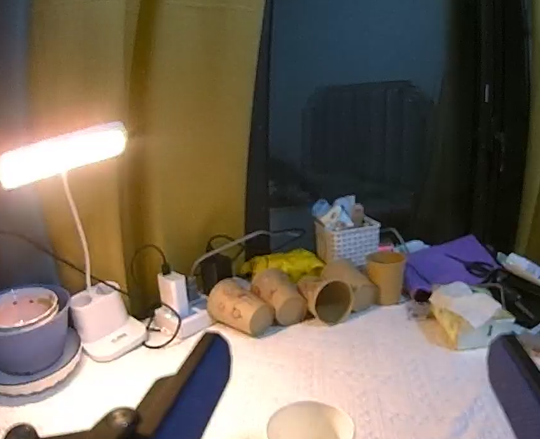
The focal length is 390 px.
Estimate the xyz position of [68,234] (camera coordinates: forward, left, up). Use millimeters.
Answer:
(537, 310, -18)

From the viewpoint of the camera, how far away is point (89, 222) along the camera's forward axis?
54.7cm

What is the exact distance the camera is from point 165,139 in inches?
23.23

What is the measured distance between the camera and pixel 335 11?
2.708 ft

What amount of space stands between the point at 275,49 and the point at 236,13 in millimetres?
205

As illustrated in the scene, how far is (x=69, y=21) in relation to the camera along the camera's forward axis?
1.484 feet

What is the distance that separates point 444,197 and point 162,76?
38.88 inches

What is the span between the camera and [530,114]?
99.4cm

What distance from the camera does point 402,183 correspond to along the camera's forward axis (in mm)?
1059

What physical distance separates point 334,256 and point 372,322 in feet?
0.50

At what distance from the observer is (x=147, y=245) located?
616 mm

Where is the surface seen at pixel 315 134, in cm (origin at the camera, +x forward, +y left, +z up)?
(87.4, -10.0, 19.4)

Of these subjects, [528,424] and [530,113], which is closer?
[528,424]

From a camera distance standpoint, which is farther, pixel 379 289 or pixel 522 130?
pixel 522 130

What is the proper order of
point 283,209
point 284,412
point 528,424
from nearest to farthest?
point 528,424 < point 284,412 < point 283,209

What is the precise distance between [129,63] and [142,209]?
0.755ft

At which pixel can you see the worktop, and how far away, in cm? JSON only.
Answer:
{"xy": [410, 399], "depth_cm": 40.7}

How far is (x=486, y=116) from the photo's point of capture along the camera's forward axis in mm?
1074
